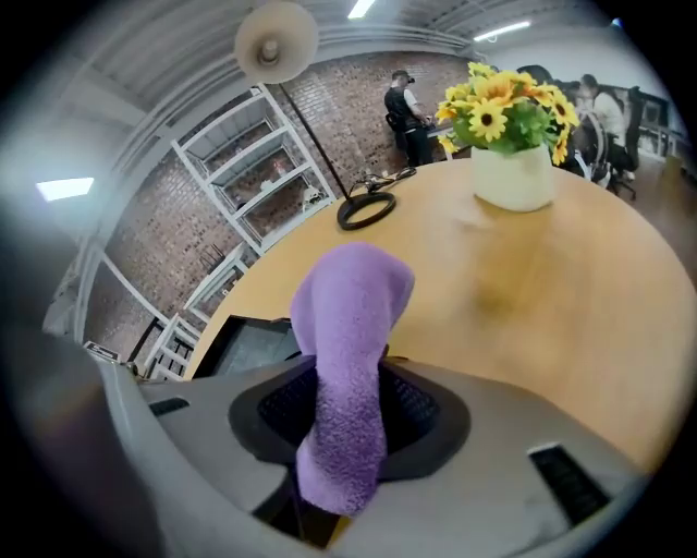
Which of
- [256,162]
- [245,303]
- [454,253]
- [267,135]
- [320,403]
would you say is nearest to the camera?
[320,403]

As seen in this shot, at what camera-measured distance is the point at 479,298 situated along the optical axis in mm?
118

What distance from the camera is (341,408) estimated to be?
0.243 ft

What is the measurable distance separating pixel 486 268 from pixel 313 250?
314 mm

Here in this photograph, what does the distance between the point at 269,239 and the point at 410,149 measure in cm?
209.6

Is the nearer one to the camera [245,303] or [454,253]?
[454,253]

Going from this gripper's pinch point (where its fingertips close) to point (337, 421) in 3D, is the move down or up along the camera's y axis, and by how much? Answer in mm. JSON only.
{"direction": "down", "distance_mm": 26}

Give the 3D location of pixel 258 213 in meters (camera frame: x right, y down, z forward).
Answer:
(-1.172, -0.804, 1.873)

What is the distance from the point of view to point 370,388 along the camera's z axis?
0.081 m

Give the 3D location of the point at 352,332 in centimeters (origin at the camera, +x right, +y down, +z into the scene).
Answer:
(0.1, 3.3, 9.0)

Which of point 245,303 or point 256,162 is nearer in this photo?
point 245,303

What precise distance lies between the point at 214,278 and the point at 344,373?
5.795 feet

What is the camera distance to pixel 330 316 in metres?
0.095

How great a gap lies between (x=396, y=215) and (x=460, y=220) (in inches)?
4.70

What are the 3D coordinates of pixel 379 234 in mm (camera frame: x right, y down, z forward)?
(50, -69, 270)

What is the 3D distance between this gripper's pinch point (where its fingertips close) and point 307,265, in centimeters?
23.5

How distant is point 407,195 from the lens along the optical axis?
32.7 centimetres

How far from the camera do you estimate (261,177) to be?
1.711m

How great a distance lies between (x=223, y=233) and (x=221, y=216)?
0.228 metres

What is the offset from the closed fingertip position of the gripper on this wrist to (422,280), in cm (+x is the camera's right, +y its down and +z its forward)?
(8.3, -4.8, 5.7)

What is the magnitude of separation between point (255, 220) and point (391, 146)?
228.0 centimetres

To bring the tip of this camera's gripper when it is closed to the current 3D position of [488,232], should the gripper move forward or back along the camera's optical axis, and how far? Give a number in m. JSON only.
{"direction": "forward", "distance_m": 0.049}

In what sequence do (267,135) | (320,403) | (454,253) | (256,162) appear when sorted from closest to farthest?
1. (320,403)
2. (454,253)
3. (267,135)
4. (256,162)

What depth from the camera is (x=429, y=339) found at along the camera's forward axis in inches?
4.69

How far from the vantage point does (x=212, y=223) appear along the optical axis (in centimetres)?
169.0

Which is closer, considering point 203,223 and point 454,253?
point 454,253

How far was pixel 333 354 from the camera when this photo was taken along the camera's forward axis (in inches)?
3.45
